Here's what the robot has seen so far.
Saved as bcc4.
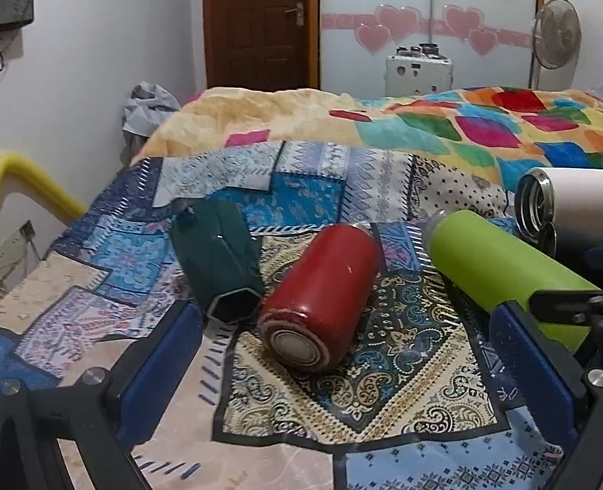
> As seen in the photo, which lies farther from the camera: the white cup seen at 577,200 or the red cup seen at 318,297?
The white cup
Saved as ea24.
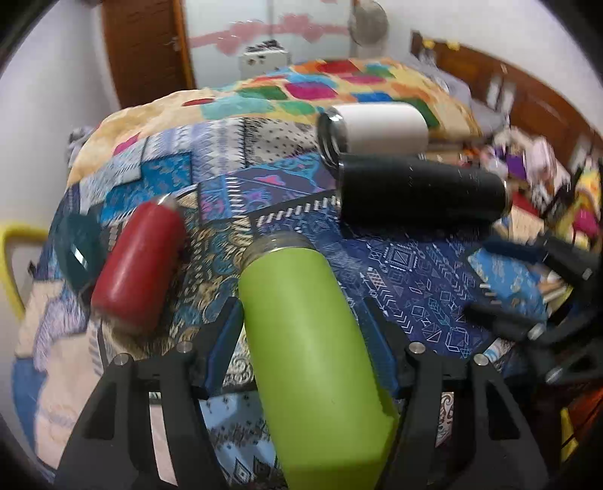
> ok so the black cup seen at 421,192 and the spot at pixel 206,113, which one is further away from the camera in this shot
The spot at pixel 206,113
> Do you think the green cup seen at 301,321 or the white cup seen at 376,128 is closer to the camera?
The green cup
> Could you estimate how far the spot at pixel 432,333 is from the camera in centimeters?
Roughly 14.3 cm
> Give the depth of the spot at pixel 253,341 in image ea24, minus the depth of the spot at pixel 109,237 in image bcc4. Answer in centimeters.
-45.5 cm
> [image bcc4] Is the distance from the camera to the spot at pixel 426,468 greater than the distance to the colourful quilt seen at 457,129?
No
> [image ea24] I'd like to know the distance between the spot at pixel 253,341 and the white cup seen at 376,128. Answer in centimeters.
Roughly 24.4 cm
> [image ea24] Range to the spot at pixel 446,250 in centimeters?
Roughly 19.6 cm
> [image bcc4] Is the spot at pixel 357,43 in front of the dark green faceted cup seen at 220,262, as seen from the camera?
No
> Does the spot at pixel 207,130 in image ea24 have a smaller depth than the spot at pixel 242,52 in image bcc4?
Yes
